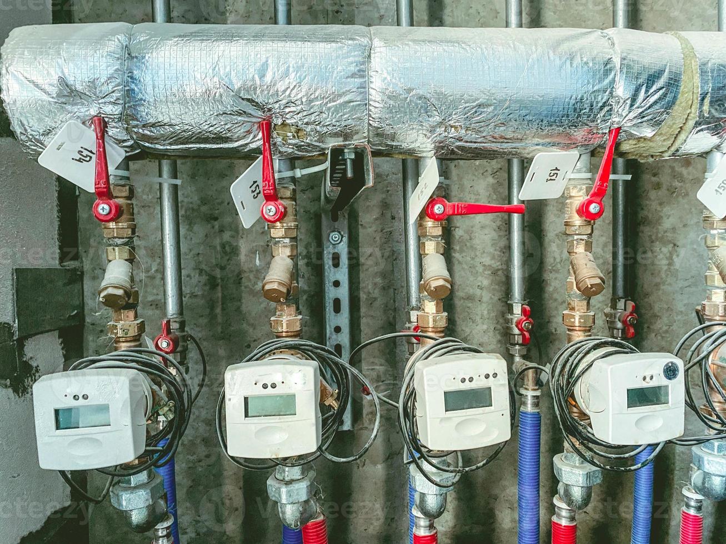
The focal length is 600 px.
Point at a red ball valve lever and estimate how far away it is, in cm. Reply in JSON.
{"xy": [103, 179], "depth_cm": 59.9}
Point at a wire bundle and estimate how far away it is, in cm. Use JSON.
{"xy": [328, 418], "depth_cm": 65.9}
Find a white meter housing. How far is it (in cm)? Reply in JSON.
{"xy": [91, 418], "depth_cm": 56.1}
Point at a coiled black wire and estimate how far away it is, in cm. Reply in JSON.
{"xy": [175, 394], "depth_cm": 62.2}
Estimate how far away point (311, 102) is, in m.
0.595
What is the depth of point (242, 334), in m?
0.821
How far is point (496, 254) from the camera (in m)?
0.838
